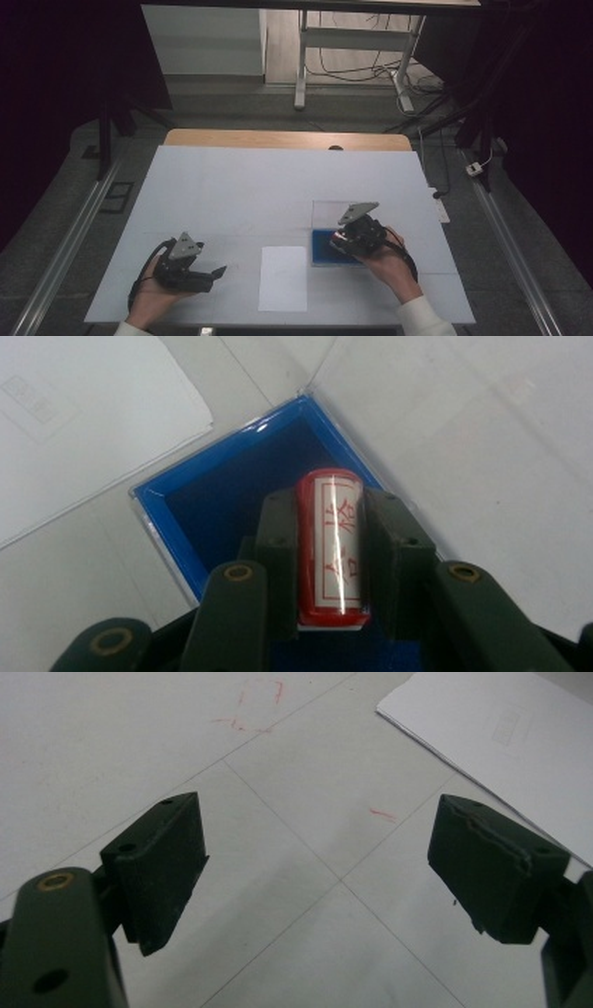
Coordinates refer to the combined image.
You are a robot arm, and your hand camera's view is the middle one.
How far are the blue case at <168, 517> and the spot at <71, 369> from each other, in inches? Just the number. 3.8
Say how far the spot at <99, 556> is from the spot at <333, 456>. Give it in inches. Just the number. 4.0
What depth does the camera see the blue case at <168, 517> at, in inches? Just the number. 5.1
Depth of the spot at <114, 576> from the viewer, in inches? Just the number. 5.4
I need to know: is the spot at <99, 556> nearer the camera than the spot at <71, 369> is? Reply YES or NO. YES
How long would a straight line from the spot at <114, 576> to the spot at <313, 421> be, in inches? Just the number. 4.0
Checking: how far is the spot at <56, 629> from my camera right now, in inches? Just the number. 5.2
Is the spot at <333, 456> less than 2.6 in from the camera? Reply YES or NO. NO
